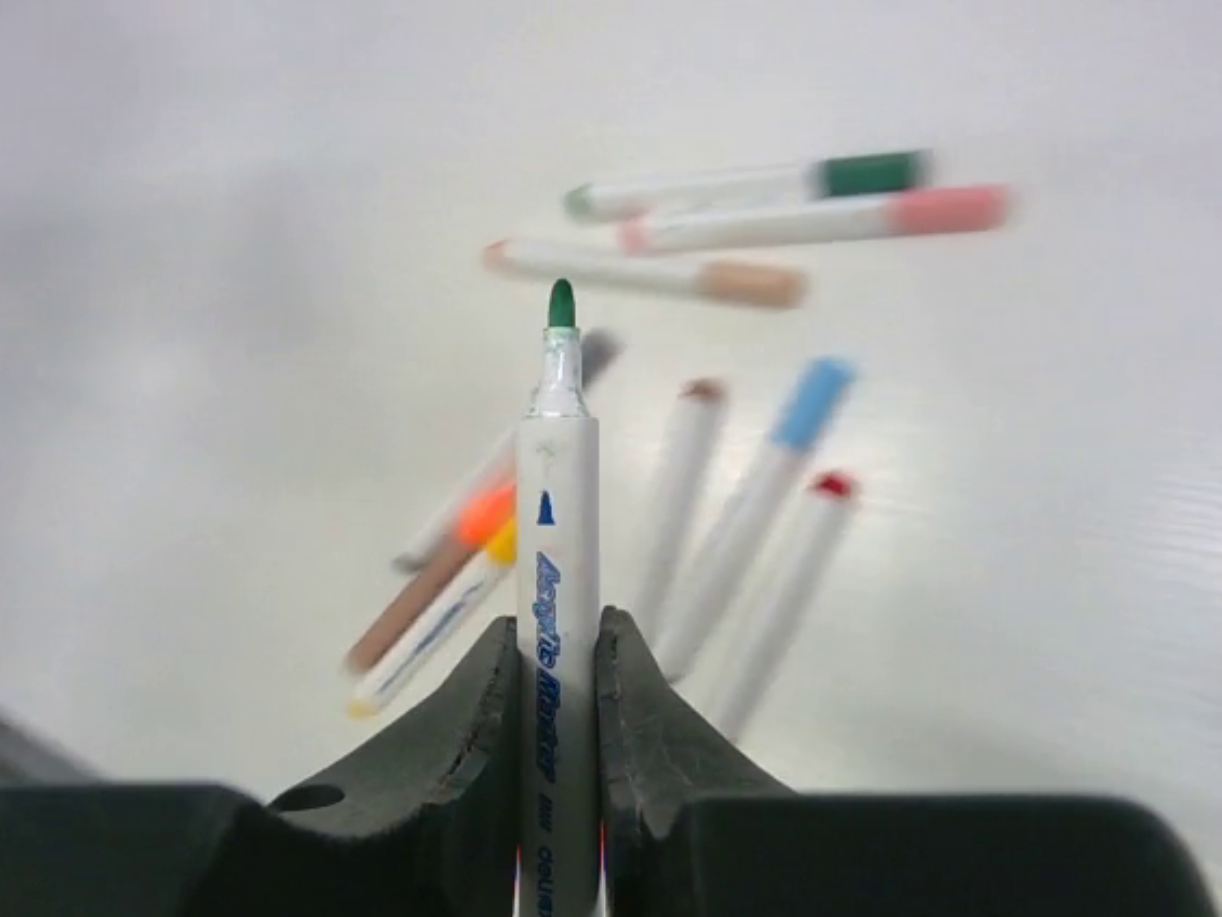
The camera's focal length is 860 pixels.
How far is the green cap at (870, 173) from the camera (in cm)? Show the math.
Actual span: about 3.2 cm
Opposite edges: (817, 179), (924, 168)
Span in the image = sqrt((924 - 817)^2 + (179 - 168)^2) = 108 px
Depth = focal length * actual span / span in the image = 860 * 3.2 / 108 = 25.5 cm
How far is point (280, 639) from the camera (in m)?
0.38
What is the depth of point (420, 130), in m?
0.36
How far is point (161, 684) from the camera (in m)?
0.41
